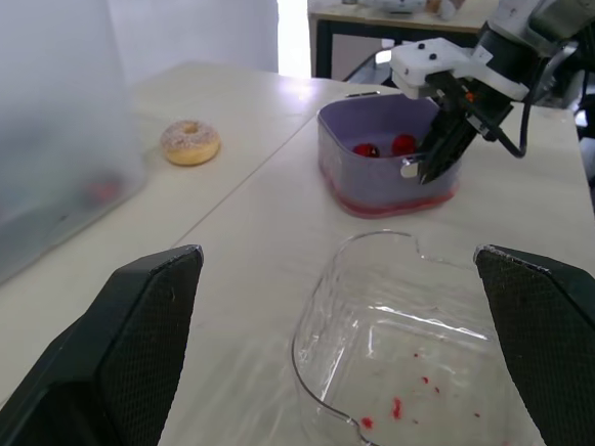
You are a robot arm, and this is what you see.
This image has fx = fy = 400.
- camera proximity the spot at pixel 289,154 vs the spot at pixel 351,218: The spot at pixel 351,218
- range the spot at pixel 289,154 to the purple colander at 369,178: 179 mm
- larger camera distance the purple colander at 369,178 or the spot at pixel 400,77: The purple colander at 369,178
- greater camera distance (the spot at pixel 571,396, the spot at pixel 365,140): The spot at pixel 365,140
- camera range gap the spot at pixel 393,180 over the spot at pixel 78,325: 330 mm
